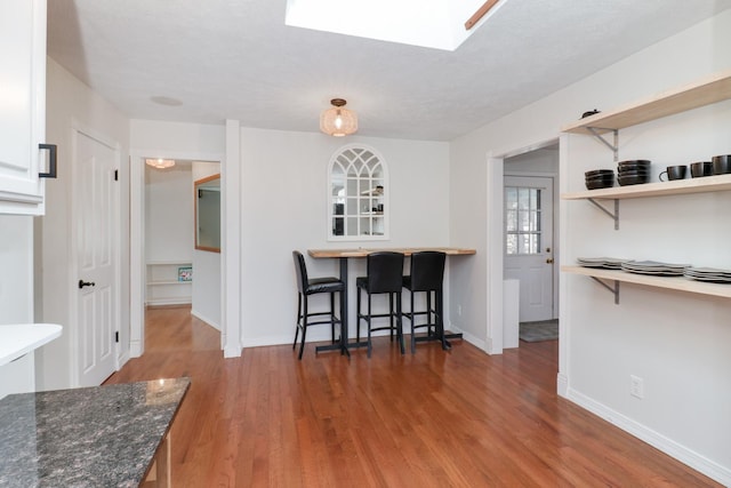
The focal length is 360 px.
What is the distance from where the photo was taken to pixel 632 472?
190 cm

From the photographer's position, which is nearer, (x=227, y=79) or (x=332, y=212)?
(x=227, y=79)

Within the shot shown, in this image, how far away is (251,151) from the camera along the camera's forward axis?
154 inches

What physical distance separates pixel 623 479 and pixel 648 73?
7.61ft

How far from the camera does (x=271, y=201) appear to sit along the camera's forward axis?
3.98 metres

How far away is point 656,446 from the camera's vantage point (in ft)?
6.93

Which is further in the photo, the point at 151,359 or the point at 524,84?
the point at 151,359

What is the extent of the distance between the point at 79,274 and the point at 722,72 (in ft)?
13.1

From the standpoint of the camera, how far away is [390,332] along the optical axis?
437 centimetres

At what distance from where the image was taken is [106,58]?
2.34m

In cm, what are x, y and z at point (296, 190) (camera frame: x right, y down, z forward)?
(-79, -61, 407)

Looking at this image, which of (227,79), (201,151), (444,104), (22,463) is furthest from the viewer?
(201,151)

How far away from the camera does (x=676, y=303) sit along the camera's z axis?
80.2 inches

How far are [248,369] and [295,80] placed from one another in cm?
255

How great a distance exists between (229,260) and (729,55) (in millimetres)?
3876

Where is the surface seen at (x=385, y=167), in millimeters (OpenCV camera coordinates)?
(245, -938, 4359)

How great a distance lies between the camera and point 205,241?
4957 mm

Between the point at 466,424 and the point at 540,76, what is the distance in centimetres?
250

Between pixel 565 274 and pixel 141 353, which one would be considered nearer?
pixel 565 274

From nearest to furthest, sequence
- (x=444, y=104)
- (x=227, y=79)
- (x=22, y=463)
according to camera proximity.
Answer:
(x=22, y=463), (x=227, y=79), (x=444, y=104)

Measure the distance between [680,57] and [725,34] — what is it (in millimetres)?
213

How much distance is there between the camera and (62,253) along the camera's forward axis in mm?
2465

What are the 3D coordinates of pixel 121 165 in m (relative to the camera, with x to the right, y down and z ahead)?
(-2.31, -0.75, 3.37)
